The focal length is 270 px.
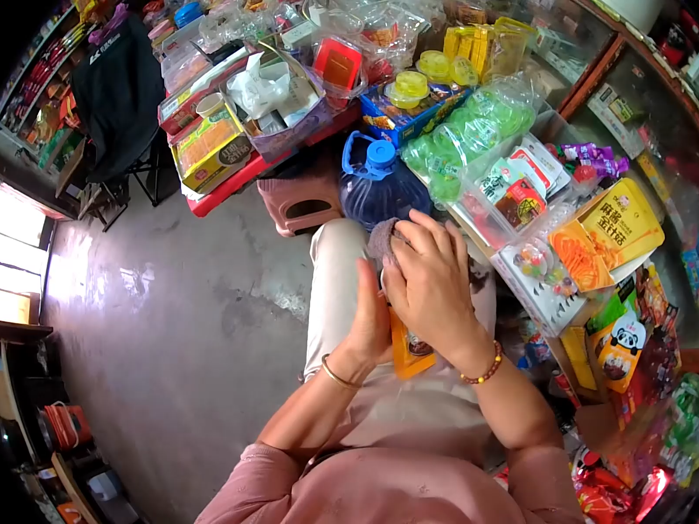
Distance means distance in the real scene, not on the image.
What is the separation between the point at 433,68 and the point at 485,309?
19.51 inches

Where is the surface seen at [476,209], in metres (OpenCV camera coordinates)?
(0.235, -0.101, 0.457)

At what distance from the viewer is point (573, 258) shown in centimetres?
29.2

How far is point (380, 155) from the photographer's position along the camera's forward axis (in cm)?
50.9

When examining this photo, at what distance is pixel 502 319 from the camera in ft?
2.353

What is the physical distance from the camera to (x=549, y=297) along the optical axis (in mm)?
389

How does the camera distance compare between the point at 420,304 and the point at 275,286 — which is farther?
the point at 275,286

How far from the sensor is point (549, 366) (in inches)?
25.46

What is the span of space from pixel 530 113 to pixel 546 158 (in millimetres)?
94

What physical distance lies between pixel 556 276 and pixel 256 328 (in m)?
0.951

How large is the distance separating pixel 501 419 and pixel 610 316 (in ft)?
1.234

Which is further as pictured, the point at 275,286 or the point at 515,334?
the point at 275,286

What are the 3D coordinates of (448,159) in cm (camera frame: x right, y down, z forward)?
(18.6, -19.8, 46.4)

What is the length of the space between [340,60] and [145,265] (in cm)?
131.2

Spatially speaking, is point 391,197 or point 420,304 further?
point 391,197

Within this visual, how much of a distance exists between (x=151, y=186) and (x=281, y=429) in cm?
157.8

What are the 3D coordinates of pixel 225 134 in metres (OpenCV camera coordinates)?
(-0.263, -0.265, 0.472)

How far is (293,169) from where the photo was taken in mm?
749

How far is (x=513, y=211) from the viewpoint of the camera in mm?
424

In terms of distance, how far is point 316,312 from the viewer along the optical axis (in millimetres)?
500

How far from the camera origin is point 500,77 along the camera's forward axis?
0.415 m

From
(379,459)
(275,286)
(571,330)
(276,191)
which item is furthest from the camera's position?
(275,286)

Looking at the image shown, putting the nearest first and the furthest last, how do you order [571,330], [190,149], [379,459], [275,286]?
[379,459] < [571,330] < [190,149] < [275,286]
